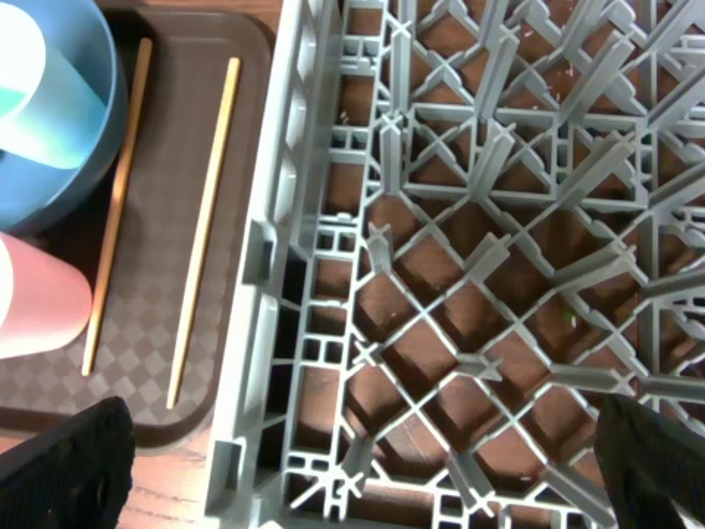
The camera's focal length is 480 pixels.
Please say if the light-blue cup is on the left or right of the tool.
Left

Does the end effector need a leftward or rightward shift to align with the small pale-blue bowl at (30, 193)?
Left

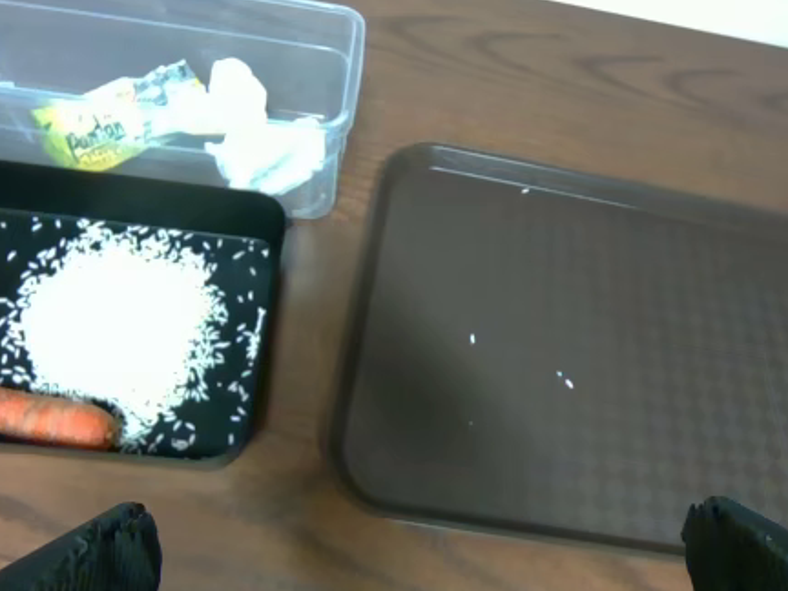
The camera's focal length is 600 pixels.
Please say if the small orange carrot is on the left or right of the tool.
Left

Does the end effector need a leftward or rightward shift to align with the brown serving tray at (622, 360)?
Right

